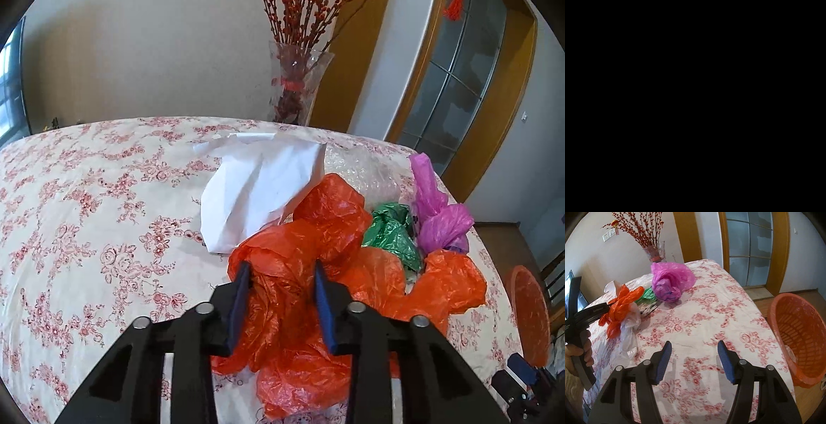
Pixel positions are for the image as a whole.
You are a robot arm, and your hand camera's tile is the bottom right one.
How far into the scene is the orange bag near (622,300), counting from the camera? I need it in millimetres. 159 mm
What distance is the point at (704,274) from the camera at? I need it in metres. 0.313 m
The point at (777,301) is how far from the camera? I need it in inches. 7.7 in
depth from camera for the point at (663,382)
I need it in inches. 4.6 in
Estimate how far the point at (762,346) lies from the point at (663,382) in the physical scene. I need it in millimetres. 159 mm
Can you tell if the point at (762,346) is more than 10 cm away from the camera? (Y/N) Y
